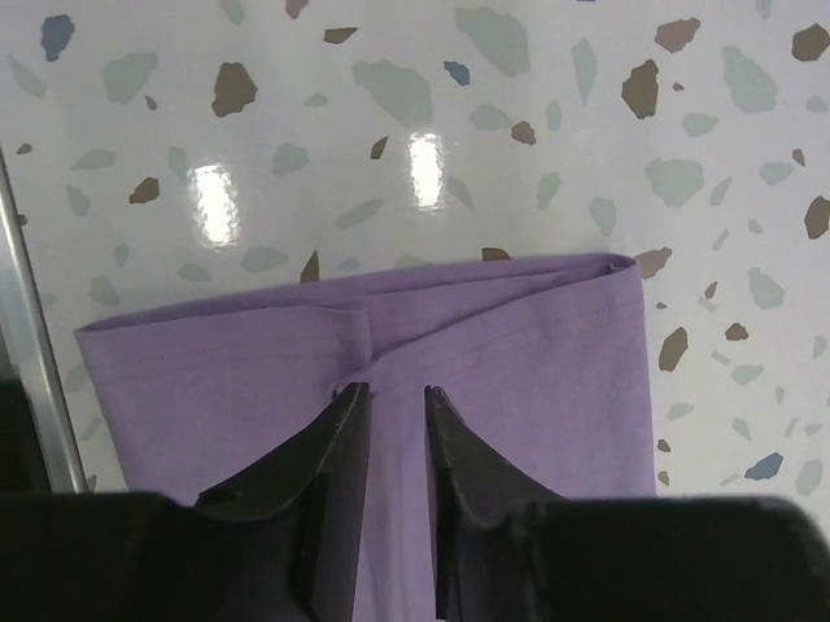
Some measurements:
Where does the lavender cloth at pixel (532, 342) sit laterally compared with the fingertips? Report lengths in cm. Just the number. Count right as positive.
5.5

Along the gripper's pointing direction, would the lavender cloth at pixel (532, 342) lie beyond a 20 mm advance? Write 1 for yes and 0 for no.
1

